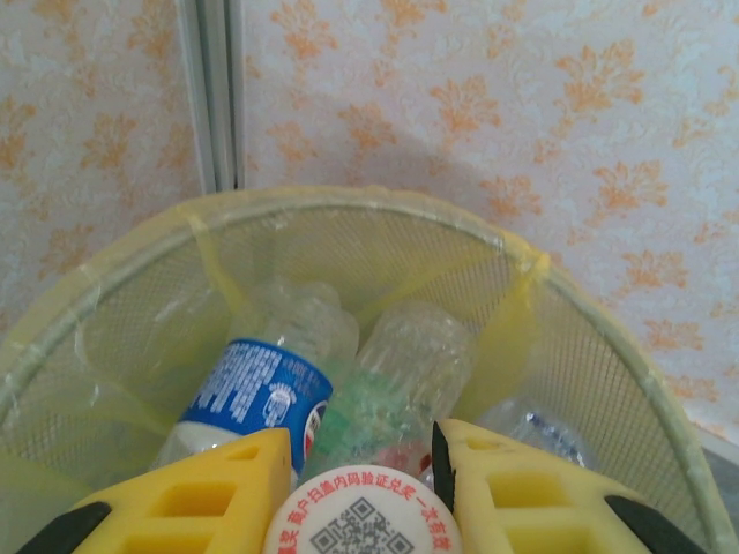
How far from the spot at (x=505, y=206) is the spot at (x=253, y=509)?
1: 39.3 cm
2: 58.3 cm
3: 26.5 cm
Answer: 1
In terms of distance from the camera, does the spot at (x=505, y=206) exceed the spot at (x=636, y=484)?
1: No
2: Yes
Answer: 2
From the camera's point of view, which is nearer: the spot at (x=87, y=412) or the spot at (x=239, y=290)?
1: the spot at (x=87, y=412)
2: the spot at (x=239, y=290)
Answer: 1
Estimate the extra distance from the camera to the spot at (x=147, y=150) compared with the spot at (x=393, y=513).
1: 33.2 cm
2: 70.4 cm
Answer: 1
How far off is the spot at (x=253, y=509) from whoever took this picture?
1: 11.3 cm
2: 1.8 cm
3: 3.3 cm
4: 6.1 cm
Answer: 4
